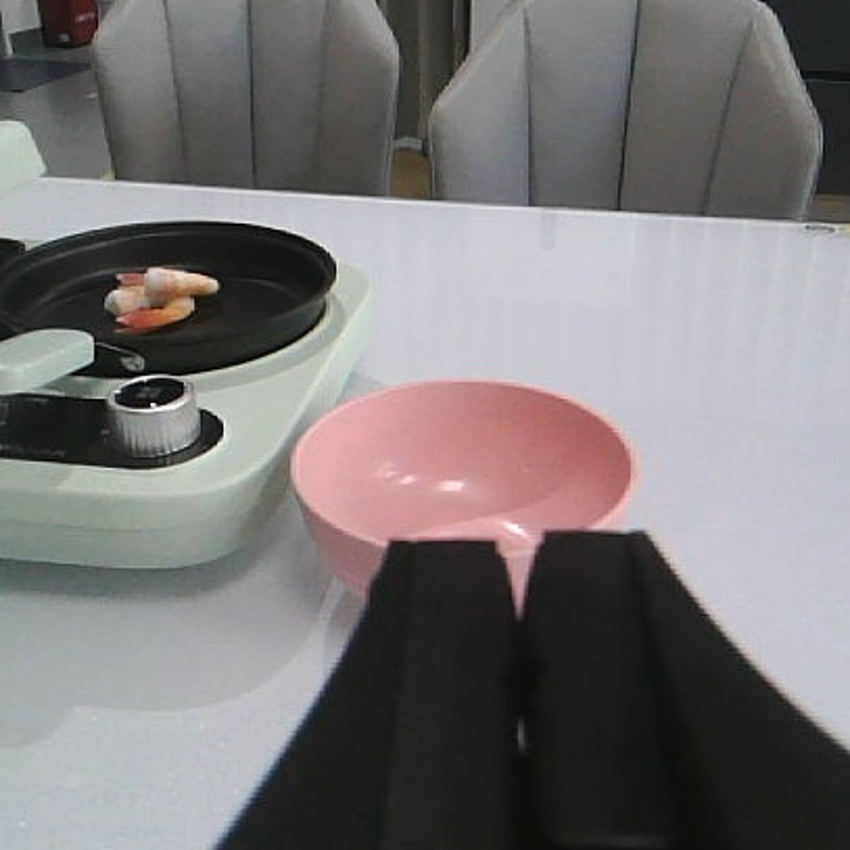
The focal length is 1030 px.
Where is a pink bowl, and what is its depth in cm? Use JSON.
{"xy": [504, 462], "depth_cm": 44.8}
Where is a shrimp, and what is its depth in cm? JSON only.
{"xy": [178, 305], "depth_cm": 52.1}
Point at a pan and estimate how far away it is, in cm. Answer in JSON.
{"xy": [276, 274], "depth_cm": 57.3}
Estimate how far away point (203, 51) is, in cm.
176.1
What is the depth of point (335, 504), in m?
0.407
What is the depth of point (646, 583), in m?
0.100
